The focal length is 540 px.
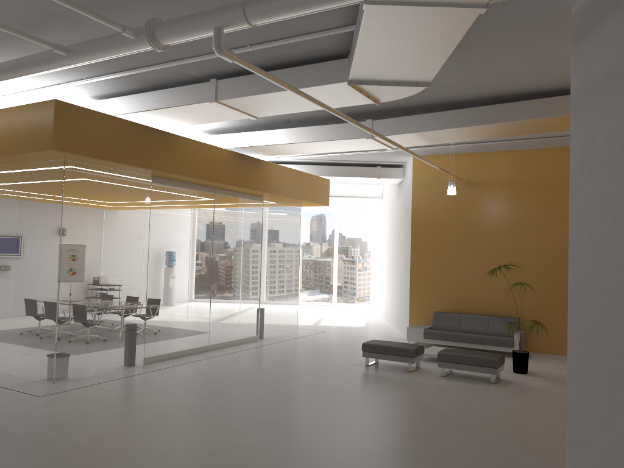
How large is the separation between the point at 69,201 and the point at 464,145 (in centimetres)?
794

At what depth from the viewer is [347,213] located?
21.4 metres

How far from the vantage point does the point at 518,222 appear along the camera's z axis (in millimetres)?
12109

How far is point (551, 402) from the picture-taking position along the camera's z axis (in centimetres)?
766

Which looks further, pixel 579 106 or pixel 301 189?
pixel 301 189

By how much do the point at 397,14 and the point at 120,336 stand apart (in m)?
6.74

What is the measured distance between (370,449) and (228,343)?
20.5 ft

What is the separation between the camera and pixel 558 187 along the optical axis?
1174cm

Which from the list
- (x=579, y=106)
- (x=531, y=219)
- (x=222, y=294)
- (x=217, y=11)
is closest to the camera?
(x=217, y=11)

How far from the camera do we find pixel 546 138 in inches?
428

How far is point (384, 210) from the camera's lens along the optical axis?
18.2 metres

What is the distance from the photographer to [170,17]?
5834 mm

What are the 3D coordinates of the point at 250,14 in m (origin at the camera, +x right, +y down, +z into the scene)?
(-0.52, -1.86, 4.58)

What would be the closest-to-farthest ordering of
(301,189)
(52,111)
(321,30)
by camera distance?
1. (321,30)
2. (52,111)
3. (301,189)

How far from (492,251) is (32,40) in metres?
10.1

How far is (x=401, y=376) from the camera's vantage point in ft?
29.7

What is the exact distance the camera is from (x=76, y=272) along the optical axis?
8.17 metres

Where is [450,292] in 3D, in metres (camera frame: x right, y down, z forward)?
(3.28, 1.39, 12.79)

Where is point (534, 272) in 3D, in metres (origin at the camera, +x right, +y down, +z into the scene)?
(4.90, 0.85, 11.89)

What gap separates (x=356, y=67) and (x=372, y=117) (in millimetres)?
3716

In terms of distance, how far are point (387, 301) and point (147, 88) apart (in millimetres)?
10753

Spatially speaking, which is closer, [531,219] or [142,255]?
[142,255]
